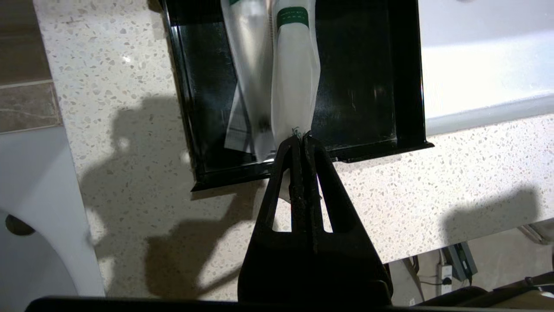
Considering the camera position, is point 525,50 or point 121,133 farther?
point 525,50

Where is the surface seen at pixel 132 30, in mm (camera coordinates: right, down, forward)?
(-127, -110, 243)

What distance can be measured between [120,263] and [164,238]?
1.75 inches

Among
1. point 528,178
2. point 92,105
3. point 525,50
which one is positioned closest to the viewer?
point 92,105

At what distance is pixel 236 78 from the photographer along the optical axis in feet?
0.844

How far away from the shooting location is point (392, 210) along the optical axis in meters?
0.309

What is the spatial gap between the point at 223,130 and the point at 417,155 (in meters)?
0.217

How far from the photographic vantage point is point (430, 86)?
0.464 m

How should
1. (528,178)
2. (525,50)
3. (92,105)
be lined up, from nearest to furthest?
1. (92,105)
2. (528,178)
3. (525,50)

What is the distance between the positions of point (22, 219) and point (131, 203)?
0.397 meters

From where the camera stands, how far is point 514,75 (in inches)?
19.41

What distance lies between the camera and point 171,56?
25.1 centimetres

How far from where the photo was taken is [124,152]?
0.248 m

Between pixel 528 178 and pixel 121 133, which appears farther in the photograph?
pixel 528 178

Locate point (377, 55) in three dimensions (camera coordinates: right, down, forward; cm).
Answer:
(10.0, -10.3, 28.5)

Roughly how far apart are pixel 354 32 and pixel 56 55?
0.269 metres

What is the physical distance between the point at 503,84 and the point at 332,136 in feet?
1.346

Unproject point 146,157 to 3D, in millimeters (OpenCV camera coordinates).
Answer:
(-119, 0, 252)

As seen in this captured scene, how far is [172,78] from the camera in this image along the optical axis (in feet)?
0.828

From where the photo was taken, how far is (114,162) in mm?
247

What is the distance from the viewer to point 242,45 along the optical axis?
0.239 metres

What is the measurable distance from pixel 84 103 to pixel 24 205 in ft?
1.292
